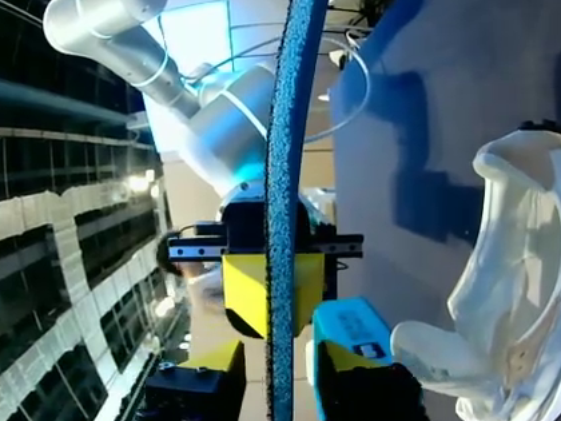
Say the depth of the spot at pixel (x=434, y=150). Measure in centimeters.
I'd say 35.7cm.

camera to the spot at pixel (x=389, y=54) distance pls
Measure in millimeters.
Looks like 448mm.

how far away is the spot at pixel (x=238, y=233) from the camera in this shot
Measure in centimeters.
Approximately 18.7cm.

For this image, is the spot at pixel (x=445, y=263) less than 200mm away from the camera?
No.

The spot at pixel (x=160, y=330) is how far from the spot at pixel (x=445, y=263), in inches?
Estimated: 296.9in.

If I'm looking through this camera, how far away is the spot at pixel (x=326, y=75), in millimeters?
It's about 1989mm away.

